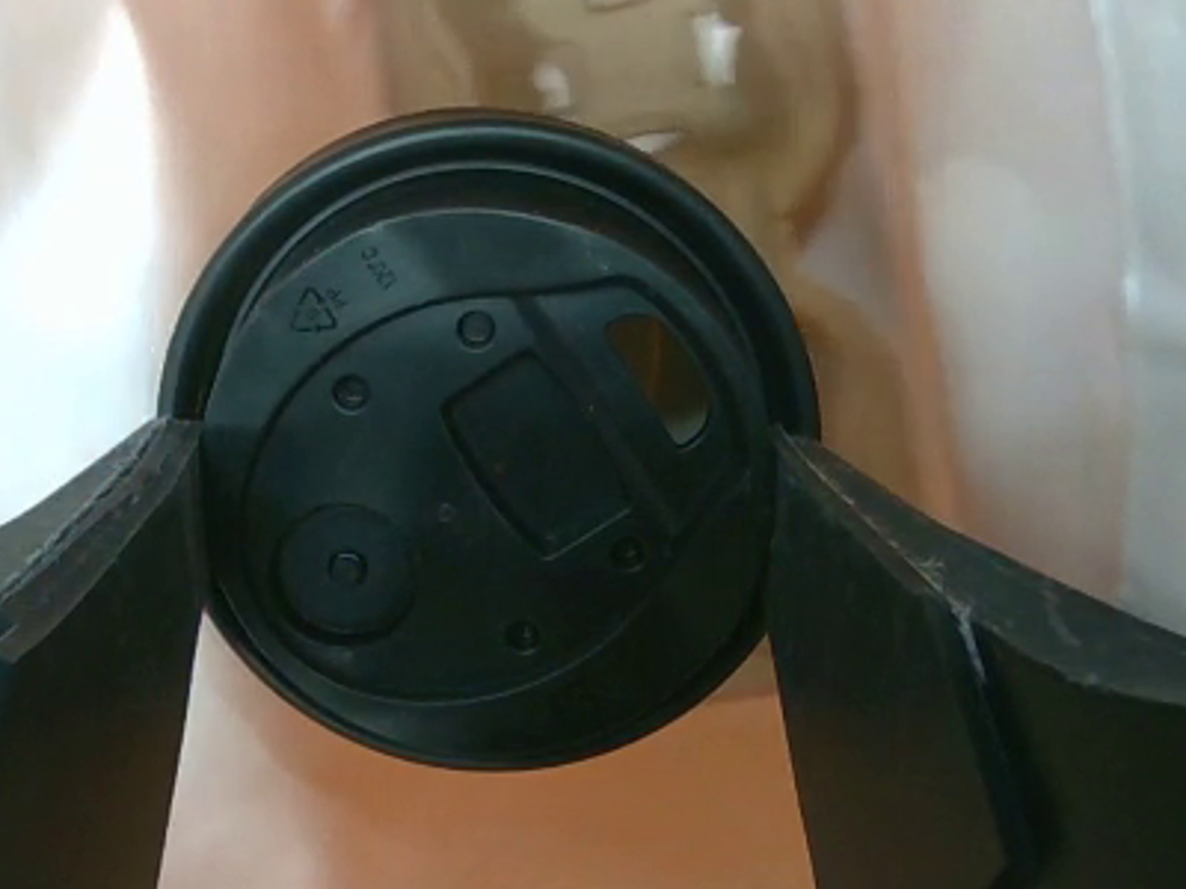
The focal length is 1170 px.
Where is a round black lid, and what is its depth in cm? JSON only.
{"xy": [487, 440], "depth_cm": 13.8}
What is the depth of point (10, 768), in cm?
8.4
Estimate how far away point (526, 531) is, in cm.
13.9
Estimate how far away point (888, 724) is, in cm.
9.9
